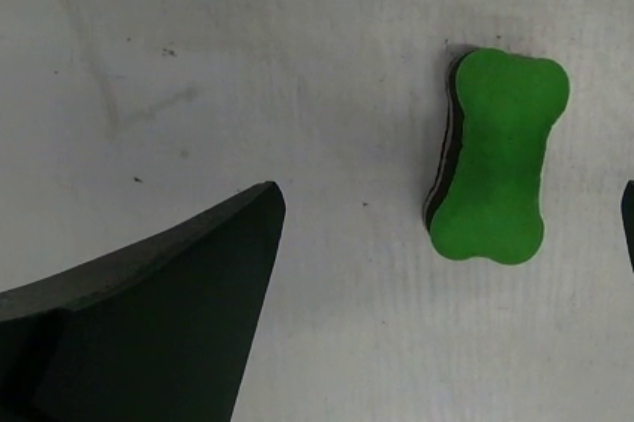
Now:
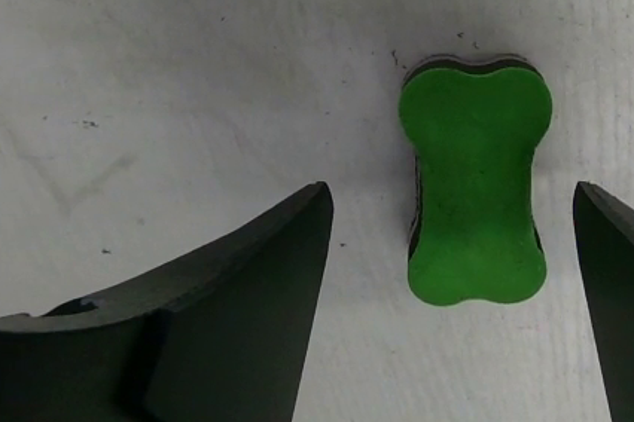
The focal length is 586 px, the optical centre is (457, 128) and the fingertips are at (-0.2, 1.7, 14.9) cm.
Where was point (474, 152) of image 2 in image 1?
[507, 120]
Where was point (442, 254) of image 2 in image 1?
[464, 209]
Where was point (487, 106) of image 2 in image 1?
[524, 83]
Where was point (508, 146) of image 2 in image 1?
[533, 119]
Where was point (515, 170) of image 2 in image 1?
[535, 141]
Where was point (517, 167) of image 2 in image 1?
[536, 138]
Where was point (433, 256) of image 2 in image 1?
[457, 210]
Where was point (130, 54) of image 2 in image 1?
out of view
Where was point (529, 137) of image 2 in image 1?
[549, 115]
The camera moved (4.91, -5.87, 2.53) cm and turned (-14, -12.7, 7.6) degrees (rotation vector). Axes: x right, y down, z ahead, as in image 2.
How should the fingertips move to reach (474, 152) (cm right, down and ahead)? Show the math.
Same point in image 1: (507, 120)
Lens distortion: small
With the camera's turn undone = (507, 120) rotated by (14, 12.7, -7.6) degrees = (636, -47)
Parallax in y = -47 - 152 = -199 px
Pixels from centre = -47 - 128 = -175 px
Depth = (focal length * move down - pixels from centre * move ahead) / parallax = (586 * (-5.87) - (-175) * 2.53) / (-199) = (-3439.82 - (-442.75)) / (-199) = -2997.07 / (-199) = 15.1 cm
Right of the camera = (x - centre x) * depth / focal length = (474 - 457) * 15.1 / 586 = 0.4 cm
Down from the camera = (y - centre y) * depth / focal length = (152 - 128) * 15.1 / 586 = 0.6 cm
From the fingertips = (right, down, depth) - fingertips = (0.4, 0.6, 15.1) - (-0.2, 1.7, 14.9) = (0.6, -1.1, 0.2) cm
Between the fingers? maybe
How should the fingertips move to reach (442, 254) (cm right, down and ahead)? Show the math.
Same point in image 1: (464, 209)
Lens distortion: small
With the camera's turn undone = (464, 209) rotated by (14, 12.7, -7.6) degrees = (598, 55)
Parallax in y = 55 - 254 = -199 px
Pixels from centre = 55 - 128 = -73 px
Depth = (focal length * move down - pixels from centre * move ahead) / parallax = (586 * (-5.87) - (-73) * 2.53) / (-199) = (-3439.82 - (-184.69)) / (-199) = -3255.13 / (-199) = 16.4 cm
Right of the camera = (x - centre x) * depth / focal length = (442 - 457) * 16.4 / 586 = -0.4 cm
Down from the camera = (y - centre y) * depth / focal length = (254 - 128) * 16.4 / 586 = 3.5 cm
From the fingertips = (right, down, depth) - fingertips = (-0.4, 3.5, 16.4) - (-0.2, 1.7, 14.9) = (-0.2, 1.8, 1.5) cm
Between the fingers? no
